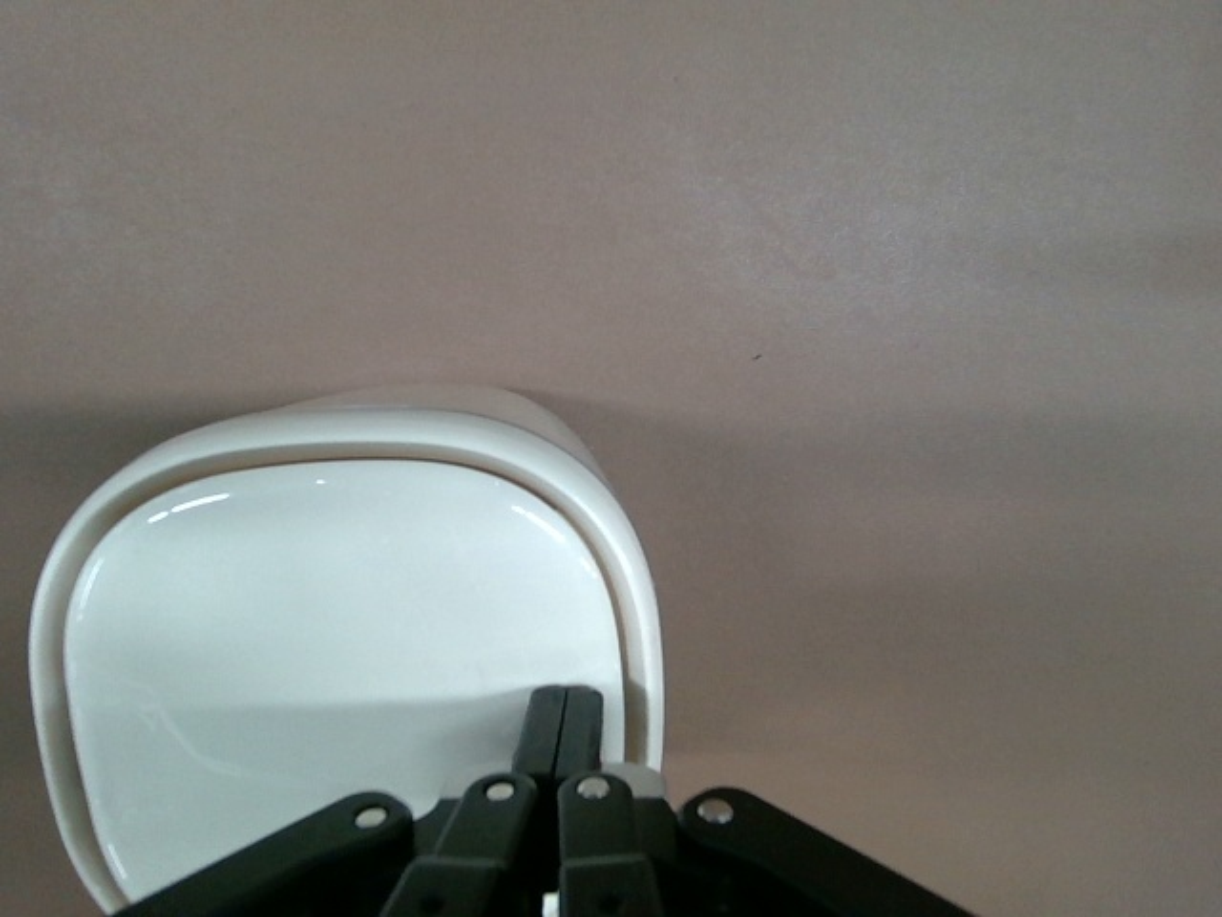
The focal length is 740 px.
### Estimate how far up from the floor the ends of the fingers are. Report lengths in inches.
5.0

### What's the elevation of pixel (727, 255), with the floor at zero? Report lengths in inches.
0.0

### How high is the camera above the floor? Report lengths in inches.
10.6

